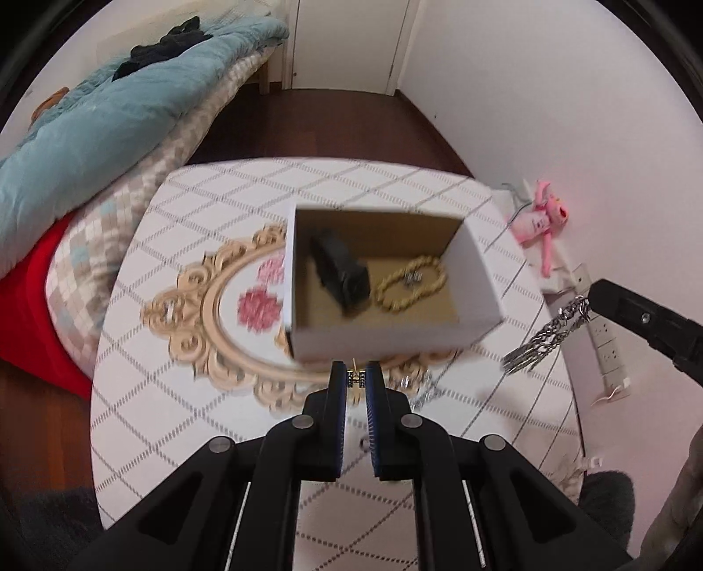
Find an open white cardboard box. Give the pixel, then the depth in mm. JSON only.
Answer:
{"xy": [395, 337], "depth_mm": 204}

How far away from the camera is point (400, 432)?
0.250 feet

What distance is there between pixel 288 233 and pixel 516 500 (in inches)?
8.44

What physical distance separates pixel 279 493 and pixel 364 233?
0.243 m

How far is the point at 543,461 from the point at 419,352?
20.4 cm

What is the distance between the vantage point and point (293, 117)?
1338 mm

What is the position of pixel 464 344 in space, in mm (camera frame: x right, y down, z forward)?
(108, 45, 246)

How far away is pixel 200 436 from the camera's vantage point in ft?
0.590

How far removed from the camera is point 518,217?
0.722m

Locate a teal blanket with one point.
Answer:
(101, 128)

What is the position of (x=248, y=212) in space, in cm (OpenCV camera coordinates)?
(-13.2, -10.8, 30.8)

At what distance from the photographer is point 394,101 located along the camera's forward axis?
1.751 m

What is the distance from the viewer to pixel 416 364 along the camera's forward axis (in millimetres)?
245

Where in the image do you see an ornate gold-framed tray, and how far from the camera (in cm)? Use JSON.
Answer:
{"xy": [206, 303], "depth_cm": 24.1}

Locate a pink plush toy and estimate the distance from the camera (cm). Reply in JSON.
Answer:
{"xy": [542, 219], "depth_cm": 67.0}

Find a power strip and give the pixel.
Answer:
(608, 346)

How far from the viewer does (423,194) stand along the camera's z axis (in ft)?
1.238

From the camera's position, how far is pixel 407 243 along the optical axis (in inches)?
11.15

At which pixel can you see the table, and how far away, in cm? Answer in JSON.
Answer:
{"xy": [184, 421], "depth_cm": 18.3}

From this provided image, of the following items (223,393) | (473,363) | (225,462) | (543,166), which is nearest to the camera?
(225,462)

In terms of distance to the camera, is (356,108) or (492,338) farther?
(356,108)

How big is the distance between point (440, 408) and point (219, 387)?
0.200 meters

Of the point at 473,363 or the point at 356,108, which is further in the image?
the point at 356,108
